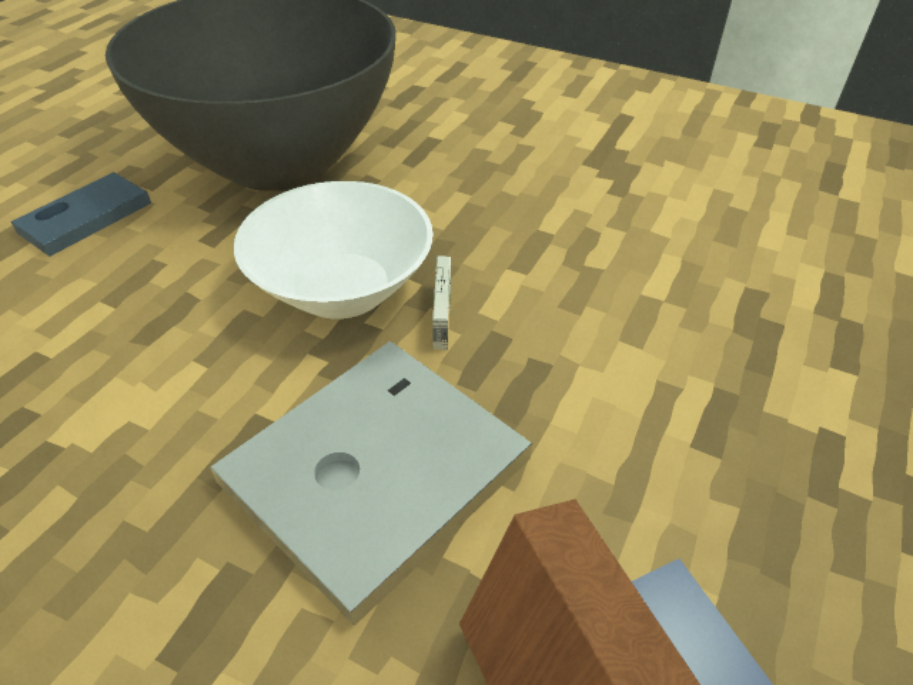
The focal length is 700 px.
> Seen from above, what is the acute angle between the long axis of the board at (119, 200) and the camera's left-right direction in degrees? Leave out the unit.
52
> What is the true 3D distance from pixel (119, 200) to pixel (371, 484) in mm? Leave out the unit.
345
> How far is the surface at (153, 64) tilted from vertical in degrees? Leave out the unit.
23
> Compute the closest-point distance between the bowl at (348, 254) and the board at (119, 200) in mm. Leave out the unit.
135
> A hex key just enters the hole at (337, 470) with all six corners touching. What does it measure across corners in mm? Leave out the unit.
24
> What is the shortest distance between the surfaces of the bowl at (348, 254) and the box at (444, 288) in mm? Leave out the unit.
11
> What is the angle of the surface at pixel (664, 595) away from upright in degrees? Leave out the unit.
90
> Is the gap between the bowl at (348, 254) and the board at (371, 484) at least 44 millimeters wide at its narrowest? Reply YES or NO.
NO
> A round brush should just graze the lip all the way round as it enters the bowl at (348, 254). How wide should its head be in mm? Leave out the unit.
124
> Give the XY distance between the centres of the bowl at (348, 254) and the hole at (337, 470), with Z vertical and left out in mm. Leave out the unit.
167
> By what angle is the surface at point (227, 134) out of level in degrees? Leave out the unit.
71
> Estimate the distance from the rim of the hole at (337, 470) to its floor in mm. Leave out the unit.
8
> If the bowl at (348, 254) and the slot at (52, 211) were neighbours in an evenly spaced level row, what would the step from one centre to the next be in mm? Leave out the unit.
244
